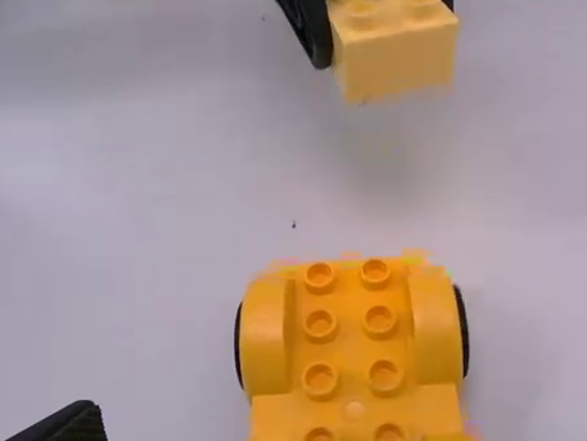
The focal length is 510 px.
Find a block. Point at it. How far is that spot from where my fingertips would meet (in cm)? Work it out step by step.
Where the fingertips would meet: pixel (345, 426), depth: about 9.5 cm
Block: pixel (393, 23), depth: about 13.2 cm
Ahead = object depth - fingertip depth = 13.2 - 9.5 = 3.7 cm
Right of the fingertips: about 1.3 cm
Down from the fingertips: about -9.2 cm
Total distance = sqrt(ahead^2 + right^2 + down^2) = sqrt(3.7^2 + 1.3^2 + (-9.2)^2) = 10.0 cm
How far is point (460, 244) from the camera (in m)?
0.179
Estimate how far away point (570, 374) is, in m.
0.145
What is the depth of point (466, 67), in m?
0.252
